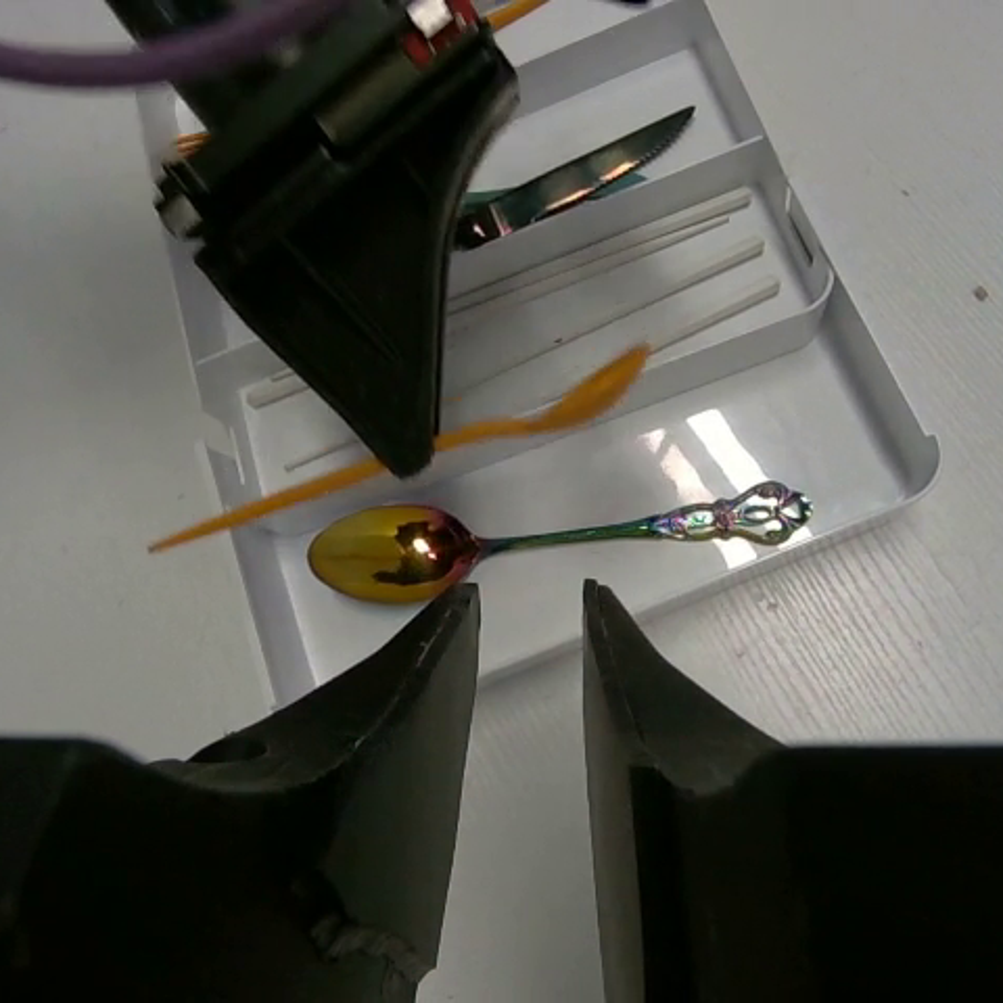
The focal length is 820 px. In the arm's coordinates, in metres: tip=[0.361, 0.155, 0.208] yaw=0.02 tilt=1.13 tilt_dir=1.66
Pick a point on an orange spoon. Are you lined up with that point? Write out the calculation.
Orange spoon: at (600, 387)
Going straight down, the gripper lands at: (621, 664)
Error right in the image ≈ -0.006 m
Error up in the image ≈ 0.113 m
Image right, in the arm's axes = (cos(yaw), sin(yaw)) = (cos(0.02), sin(0.02)) = (1.000, 0.020)
Image up, in the arm's axes = (-sin(yaw), cos(yaw)) = (-0.020, 1.000)
Move = error right · image right + error up · image up = -0.006 · (1.000, 0.020) + 0.113 · (-0.020, 1.000) = (-0.008, 0.113) m
Target = tip + move = (0.361, 0.155) + (-0.008, 0.113) = (0.353, 0.268) m
Distance to move = √((-0.008)² + 0.113²) = 0.113 m
Lined up (within 0.02 m)? 0.113 ≥ 0.02, so no
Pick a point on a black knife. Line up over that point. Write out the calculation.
Black knife: at (573, 182)
Going straight down, the gripper lands at: (621, 664)
Error right in the image ≈ -0.019 m
Error up in the image ≈ 0.215 m
Image right, in the arm's axes = (cos(yaw), sin(yaw)) = (cos(0.02), sin(0.02)) = (1.000, 0.020)
Image up, in the arm's axes = (-sin(yaw), cos(yaw)) = (-0.020, 1.000)
Move = error right · image right + error up · image up = -0.019 · (1.000, 0.020) + 0.215 · (-0.020, 1.000) = (-0.023, 0.215) m
Target = tip + move = (0.361, 0.155) + (-0.023, 0.215) = (0.338, 0.370) m
Distance to move = √((-0.023)² + 0.215²) = 0.216 m
Lined up already (within 0.02 m)? 0.216 ≥ 0.02, so no
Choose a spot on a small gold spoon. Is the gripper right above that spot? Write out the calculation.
Small gold spoon: at (391, 552)
Going straight down, the gripper lands at: (621, 664)
Error right in the image ≈ -0.090 m
Error up in the image ≈ 0.043 m
Image right, in the arm's axes = (cos(yaw), sin(yaw)) = (cos(0.02), sin(0.02)) = (1.000, 0.020)
Image up, in the arm's axes = (-sin(yaw), cos(yaw)) = (-0.020, 1.000)
Move = error right · image right + error up · image up = -0.090 · (1.000, 0.020) + 0.043 · (-0.020, 1.000) = (-0.091, 0.041) m
Target = tip + move = (0.361, 0.155) + (-0.091, 0.041) = (0.270, 0.196) m
Distance to move = √((-0.091)² + 0.041²) = 0.100 m
Lined up (within 0.02 m)? 0.100 ≥ 0.02, so no
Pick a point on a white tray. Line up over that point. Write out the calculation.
White tray: at (782, 391)
Going straight down, the gripper lands at: (621, 664)
Error right in the image ≈ 0.069 m
Error up in the image ≈ 0.112 m
Image right, in the arm's axes = (cos(yaw), sin(yaw)) = (cos(0.02), sin(0.02)) = (1.000, 0.020)
Image up, in the arm's axes = (-sin(yaw), cos(yaw)) = (-0.020, 1.000)
Move = error right · image right + error up · image up = 0.069 · (1.000, 0.020) + 0.112 · (-0.020, 1.000) = (0.067, 0.113) m
Target = tip + move = (0.361, 0.155) + (0.067, 0.113) = (0.428, 0.268) m
Distance to move = √(0.067² + 0.113²) = 0.131 m
Lined up already (within 0.02 m)? 0.131 ≥ 0.02, so no
